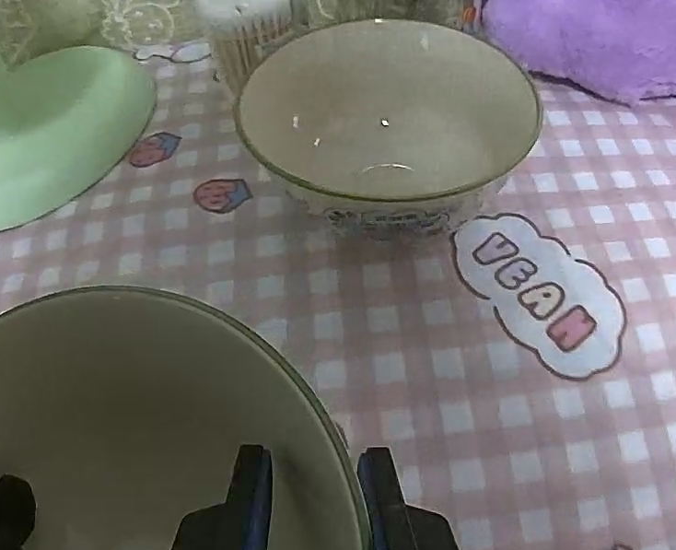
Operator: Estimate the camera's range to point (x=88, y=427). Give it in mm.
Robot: 141
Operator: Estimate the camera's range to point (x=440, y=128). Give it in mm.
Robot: 261
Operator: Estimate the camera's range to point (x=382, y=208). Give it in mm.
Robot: 195
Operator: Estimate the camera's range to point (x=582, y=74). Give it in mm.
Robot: 308
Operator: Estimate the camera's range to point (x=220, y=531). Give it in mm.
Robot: 85
